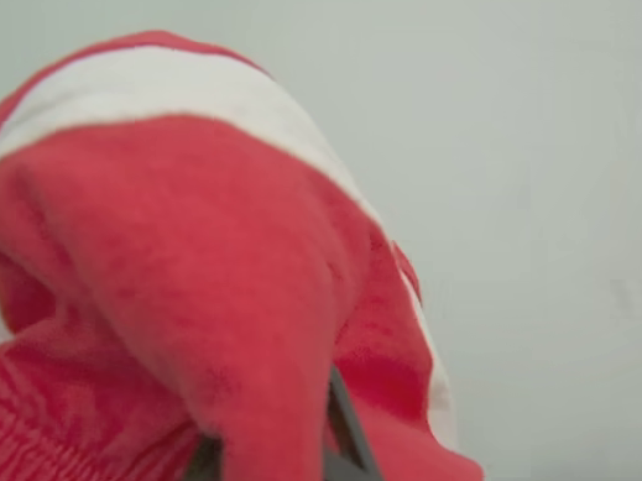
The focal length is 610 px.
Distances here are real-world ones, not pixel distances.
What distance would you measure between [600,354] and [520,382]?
0.248ft

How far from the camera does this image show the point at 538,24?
49.6 cm

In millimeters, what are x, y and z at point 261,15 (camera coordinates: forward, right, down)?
(571, -55, -197)

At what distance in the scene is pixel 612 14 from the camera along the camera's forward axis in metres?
0.477

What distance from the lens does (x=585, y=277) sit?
0.527 metres

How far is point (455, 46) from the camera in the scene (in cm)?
52.0

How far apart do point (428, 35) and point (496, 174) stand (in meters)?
0.126

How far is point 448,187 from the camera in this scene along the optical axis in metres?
0.550

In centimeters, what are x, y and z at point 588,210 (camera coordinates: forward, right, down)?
(51.4, 21.7, -2.3)

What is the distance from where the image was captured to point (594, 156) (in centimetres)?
50.2

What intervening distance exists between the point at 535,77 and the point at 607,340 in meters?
0.231

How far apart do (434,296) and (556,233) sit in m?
0.119

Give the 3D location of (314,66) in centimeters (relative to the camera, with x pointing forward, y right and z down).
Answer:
(56.5, -0.8, -15.2)

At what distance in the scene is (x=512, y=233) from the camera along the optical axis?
540 millimetres

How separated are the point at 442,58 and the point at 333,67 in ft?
0.310

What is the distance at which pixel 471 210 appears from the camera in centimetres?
54.8

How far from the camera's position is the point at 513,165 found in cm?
52.6
